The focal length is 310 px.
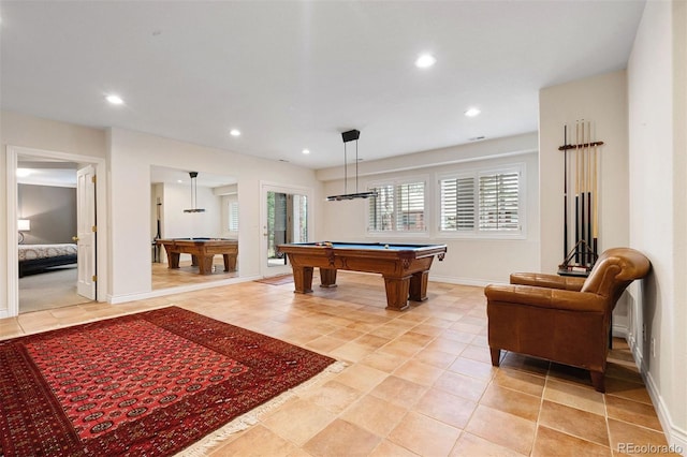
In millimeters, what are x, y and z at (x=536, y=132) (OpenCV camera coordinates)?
(3084, -1538, 4977)

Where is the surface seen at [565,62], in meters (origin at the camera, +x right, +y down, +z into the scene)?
(2.04, -1.53, 2.87)

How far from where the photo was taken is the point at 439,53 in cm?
270

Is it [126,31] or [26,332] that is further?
[26,332]

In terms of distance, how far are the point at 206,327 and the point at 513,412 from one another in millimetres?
3011

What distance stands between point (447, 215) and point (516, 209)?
1248mm

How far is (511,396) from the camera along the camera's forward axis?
206 cm

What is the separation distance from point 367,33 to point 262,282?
16.4 feet

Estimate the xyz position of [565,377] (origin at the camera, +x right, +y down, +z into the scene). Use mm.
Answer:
(1666, 1117, 2336)

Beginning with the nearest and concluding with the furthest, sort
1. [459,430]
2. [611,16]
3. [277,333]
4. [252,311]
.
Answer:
[459,430], [611,16], [277,333], [252,311]

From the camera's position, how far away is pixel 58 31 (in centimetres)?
236

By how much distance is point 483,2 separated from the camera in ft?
6.83

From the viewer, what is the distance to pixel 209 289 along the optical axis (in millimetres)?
5715

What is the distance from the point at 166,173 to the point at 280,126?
4.96 metres

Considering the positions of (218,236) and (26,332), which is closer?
(26,332)

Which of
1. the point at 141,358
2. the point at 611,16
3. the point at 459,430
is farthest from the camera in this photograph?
the point at 141,358

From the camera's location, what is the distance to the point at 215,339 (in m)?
3.11

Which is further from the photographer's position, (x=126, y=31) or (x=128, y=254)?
(x=128, y=254)

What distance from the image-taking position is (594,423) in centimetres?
177

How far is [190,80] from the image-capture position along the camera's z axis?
3.19 metres

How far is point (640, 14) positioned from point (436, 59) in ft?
4.61

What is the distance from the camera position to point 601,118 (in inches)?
122

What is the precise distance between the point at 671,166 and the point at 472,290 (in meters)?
4.09
